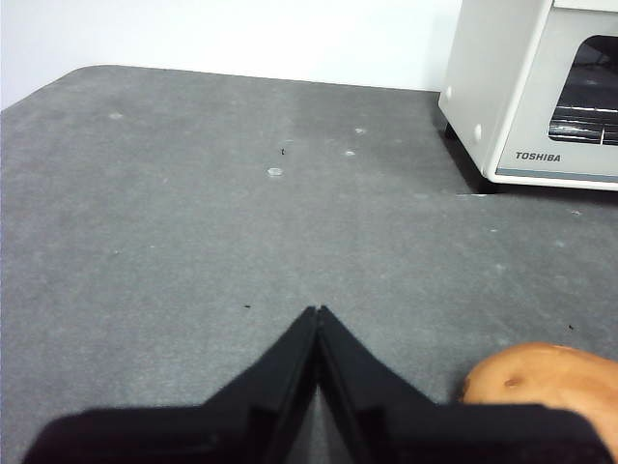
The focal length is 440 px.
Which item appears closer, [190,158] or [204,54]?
[190,158]

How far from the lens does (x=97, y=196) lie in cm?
39.0

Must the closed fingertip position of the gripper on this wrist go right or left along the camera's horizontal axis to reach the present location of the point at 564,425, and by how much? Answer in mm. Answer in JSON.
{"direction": "right", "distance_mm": 29}

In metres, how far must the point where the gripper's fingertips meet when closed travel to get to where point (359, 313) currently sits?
0.18

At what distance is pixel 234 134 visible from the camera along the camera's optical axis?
0.53 m

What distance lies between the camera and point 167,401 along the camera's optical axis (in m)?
0.23

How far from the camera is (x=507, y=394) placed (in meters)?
0.20

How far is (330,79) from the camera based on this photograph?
2.427ft

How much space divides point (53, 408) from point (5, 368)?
4.3cm

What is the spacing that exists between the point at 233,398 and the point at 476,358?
226 millimetres

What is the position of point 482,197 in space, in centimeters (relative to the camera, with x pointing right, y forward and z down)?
(16.6, 44.0, -3.5)

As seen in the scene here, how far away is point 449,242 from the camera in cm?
37.2

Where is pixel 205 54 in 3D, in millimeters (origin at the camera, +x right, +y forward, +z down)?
(-181, 720, -291)

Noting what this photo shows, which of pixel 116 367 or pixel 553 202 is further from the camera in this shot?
pixel 553 202

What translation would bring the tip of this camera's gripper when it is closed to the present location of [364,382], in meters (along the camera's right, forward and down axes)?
(0.008, -0.037, 0.000)

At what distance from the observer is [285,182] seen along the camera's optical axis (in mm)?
441

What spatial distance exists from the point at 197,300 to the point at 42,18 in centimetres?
64.6

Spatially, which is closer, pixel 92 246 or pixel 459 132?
pixel 92 246

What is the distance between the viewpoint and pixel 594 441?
5.2 centimetres

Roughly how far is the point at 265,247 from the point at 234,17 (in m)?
0.49

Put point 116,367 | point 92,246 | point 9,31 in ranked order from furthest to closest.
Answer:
point 9,31 → point 92,246 → point 116,367

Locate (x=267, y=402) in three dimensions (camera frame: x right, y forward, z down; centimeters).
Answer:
(-0.9, 7.9, 3.1)

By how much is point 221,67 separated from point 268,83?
9.4 centimetres

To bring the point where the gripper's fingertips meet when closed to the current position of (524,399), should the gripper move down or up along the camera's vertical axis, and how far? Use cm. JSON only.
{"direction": "down", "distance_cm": 4.3}

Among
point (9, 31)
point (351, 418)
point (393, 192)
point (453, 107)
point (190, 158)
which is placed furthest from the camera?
point (9, 31)

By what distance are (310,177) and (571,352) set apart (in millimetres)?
296

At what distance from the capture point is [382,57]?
717 millimetres
